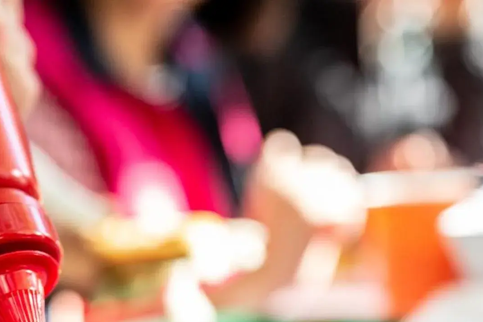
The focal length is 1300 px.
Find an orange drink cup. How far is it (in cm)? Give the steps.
Location: (411, 231)
Edge pixels: (402, 317), (418, 172)
Apparent size = sqrt((418 - 402)**2 + (317 - 172)**2) = 146 px
Physical size ~ 9.3 cm
Distance = focal length * physical size / apparent size = 1300 * 9.3 / 146 = 82.8 cm
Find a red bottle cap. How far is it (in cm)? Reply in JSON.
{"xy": [0, 265], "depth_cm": 43.0}
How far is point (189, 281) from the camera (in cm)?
90.9
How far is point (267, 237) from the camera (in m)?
0.911
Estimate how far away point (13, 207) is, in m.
0.435
